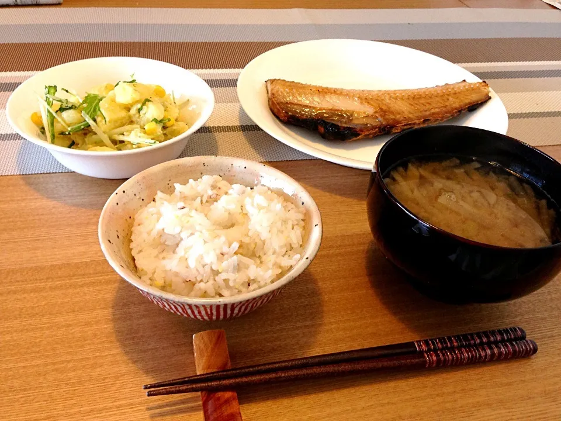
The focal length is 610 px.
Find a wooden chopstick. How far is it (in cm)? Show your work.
Location: (368, 366)
Edges: (149, 392), (534, 345)
Apparent size = √((534 − 149)² + (392 − 345)²) = 388 px
Actual size ≈ 21.0 cm
Distance = focal length × actual size / apparent size = 610 × 21.0 / 388 = 33.0 cm
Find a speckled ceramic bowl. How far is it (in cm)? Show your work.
Location: (165, 182)
Edges: (98, 228), (321, 231)
Apparent size = √((321 − 98)² + (231 − 228)²) = 223 px
Actual size ≈ 12.8 cm
Distance = focal length × actual size / apparent size = 610 × 12.8 / 223 = 35.0 cm
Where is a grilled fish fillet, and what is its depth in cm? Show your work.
Location: (369, 107)
Edges: (271, 110), (490, 96)
Apparent size = √((490 − 271)² + (110 − 96)²) = 219 px
Actual size ≈ 17.5 cm
Distance = focal length × actual size / apparent size = 610 × 17.5 / 219 = 48.7 cm
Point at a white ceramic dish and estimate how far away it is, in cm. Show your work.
Location: (352, 74)
Edges: (237, 86), (497, 95)
Apparent size = √((497 − 237)² + (95 − 86)²) = 260 px
Actual size ≈ 24.1 cm
Distance = focal length × actual size / apparent size = 610 × 24.1 / 260 = 56.5 cm
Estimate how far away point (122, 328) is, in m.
0.345
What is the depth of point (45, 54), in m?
0.575
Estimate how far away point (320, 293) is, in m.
0.372
